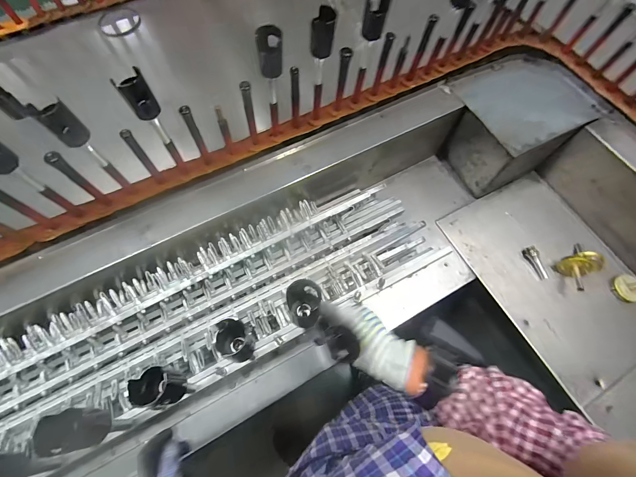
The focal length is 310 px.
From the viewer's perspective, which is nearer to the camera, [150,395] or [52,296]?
[150,395]

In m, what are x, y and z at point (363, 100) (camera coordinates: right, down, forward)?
(0.105, -0.326, 0.721)

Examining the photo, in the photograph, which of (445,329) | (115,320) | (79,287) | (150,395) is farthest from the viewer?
(79,287)

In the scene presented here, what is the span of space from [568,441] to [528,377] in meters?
0.523

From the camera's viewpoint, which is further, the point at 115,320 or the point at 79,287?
the point at 79,287

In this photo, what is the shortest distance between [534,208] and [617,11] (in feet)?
1.458

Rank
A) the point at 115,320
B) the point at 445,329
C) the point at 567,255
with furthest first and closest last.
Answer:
the point at 567,255 → the point at 115,320 → the point at 445,329

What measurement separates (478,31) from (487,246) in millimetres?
505

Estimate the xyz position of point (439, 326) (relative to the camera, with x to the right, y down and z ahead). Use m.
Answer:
(0.154, 0.112, 0.401)

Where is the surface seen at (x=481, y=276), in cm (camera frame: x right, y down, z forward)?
(39.4, 9.0, 76.5)

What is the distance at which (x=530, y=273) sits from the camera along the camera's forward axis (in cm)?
77.8

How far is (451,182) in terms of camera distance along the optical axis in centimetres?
86.1

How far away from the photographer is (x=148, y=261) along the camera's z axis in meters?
0.645

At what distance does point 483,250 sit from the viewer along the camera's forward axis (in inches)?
31.26

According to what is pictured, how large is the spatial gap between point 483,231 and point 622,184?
29.8 cm

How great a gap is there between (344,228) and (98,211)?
0.504 m

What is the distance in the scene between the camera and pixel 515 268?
784 mm

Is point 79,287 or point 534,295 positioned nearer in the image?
point 79,287

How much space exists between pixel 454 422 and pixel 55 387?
666 mm

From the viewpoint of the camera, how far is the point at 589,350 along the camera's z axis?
0.758 metres

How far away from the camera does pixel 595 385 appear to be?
689mm

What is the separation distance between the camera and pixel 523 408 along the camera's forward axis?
1.110 feet

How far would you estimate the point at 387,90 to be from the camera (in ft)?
2.348
